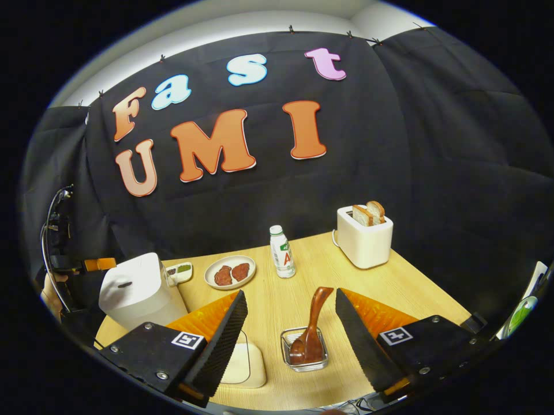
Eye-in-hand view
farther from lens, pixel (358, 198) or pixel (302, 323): Pixel (358, 198)
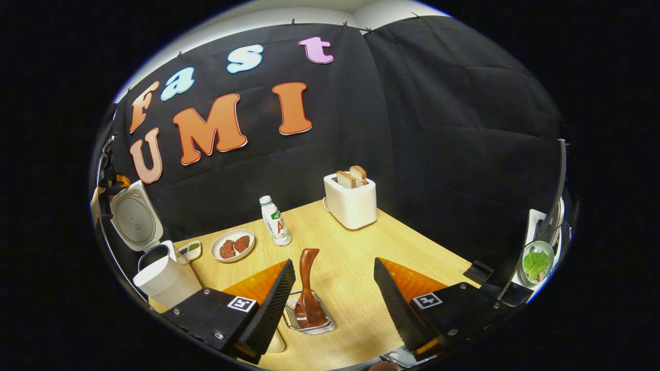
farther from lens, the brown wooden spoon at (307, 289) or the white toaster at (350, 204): The white toaster
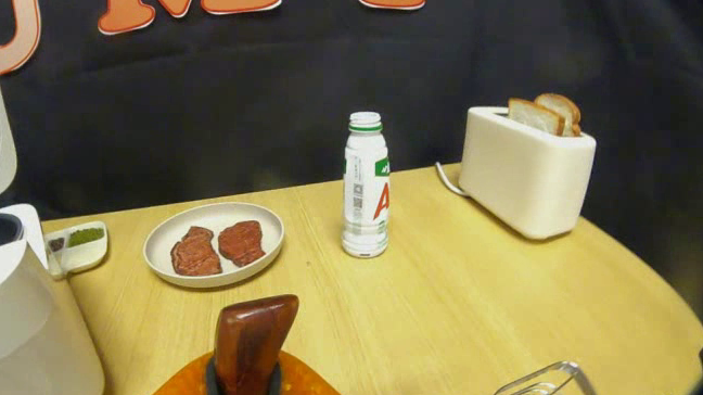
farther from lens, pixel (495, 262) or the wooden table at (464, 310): Pixel (495, 262)
